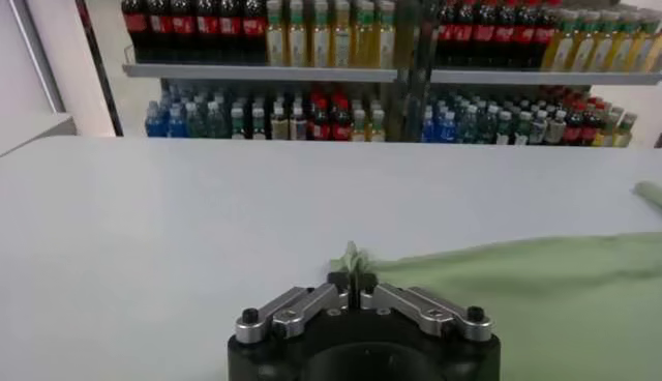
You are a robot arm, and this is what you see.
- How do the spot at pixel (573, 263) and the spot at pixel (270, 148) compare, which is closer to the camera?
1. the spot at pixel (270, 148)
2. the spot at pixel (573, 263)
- 2.
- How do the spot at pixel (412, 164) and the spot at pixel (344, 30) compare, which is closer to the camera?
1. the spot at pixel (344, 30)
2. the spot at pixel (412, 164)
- 2.
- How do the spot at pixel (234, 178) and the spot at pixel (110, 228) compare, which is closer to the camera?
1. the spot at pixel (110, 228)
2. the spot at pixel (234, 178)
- 1.
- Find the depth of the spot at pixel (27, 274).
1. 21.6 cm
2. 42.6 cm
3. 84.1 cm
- 1.
